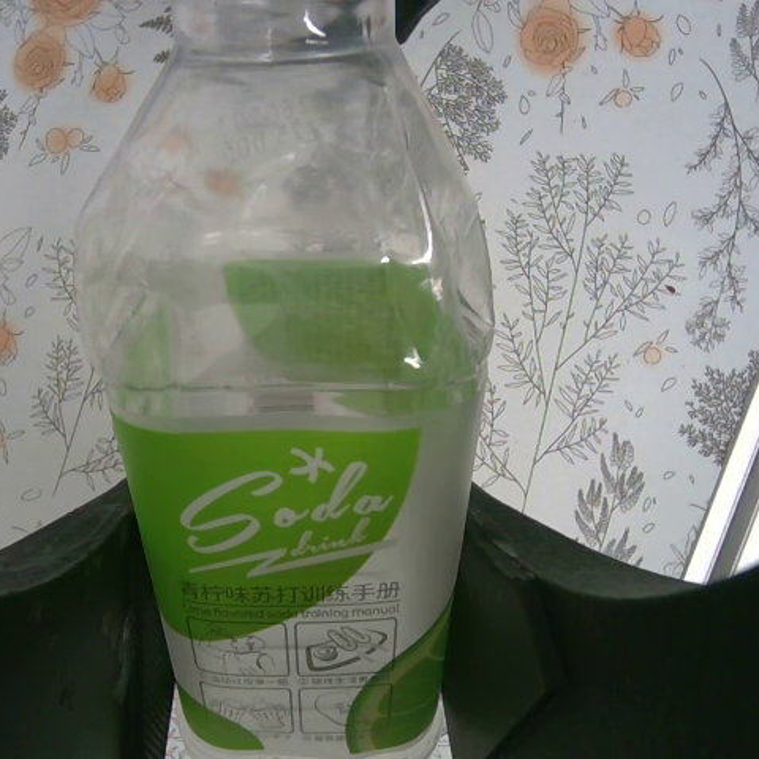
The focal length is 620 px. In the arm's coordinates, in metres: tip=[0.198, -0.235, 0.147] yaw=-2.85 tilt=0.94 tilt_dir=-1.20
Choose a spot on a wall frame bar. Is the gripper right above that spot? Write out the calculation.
Wall frame bar: pixel (756, 459)
Going straight down, the gripper lands at: (304, 458)
Gap right in the picture: about 0.181 m
Gap up in the picture: about -0.008 m
Picture right, in the arm's axes = (cos(yaw), sin(yaw)) = (cos(-2.85), sin(-2.85)) = (-0.958, -0.287)
Picture up, in the arm's axes = (-sin(yaw), cos(yaw)) = (0.287, -0.958)
Move = gap right * picture right + gap up * picture up = 0.181 * (-0.958, -0.287) + (-0.008) * (0.287, -0.958) = (-0.176, -0.044) m
Goal = tip + move = (0.198, -0.235) + (-0.176, -0.044) = (0.022, -0.279) m
Length of the move = sqrt((-0.176)^2 + (-0.044)^2) = 0.181 m
Lined up (within 0.02 m)? 0.181 >= 0.02, so no
